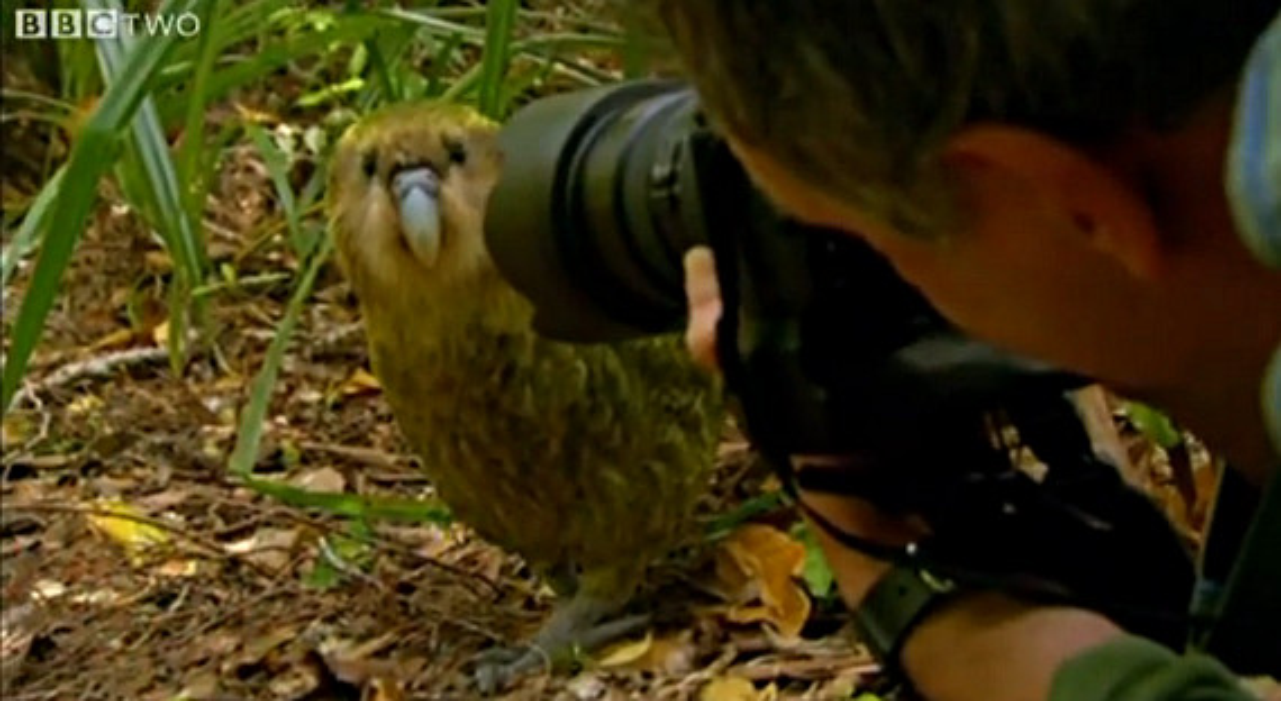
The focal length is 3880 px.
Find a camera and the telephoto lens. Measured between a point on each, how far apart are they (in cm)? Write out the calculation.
Camera: at (823, 351), depth ≈ 138.2 cm
Telephoto lens: at (598, 210), depth ≈ 153.5 cm
Offset in the image plane ≈ 9.9 cm
Depth offset = 153.5 − 138.2 = 15.3 cm
Distance = √(offset in the image plane² + depth offset²) = √(9.9² + 15.3²) = 18.2 cm
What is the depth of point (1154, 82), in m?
1.170
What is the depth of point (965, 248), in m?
1.235
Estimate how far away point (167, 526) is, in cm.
226.0
